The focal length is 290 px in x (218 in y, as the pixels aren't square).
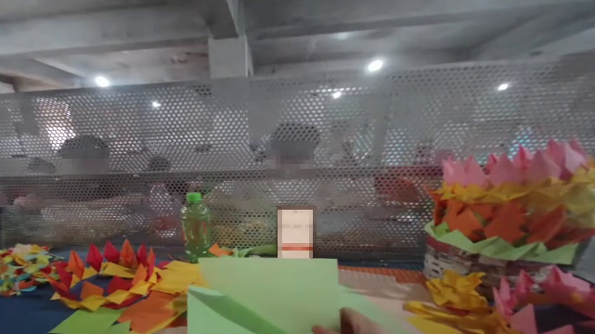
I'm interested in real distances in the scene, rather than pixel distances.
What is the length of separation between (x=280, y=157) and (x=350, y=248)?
731 millimetres

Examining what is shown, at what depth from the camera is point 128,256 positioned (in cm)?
52.5

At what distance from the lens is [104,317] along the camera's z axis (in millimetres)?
340

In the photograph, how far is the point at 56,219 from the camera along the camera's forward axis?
78.3cm

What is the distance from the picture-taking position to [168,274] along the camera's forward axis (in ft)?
1.636

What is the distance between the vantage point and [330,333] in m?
0.296

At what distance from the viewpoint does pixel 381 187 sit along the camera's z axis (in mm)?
2615

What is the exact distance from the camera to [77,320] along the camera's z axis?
0.324 meters

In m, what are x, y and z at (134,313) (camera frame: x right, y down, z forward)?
(-0.250, 0.298, 0.359)

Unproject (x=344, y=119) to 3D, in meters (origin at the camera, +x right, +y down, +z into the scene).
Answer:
(0.998, -1.379, 7.945)

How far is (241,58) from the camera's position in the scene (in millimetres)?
4312

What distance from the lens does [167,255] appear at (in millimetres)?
629

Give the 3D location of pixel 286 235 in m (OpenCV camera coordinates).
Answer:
(-0.022, 0.195, 0.619)
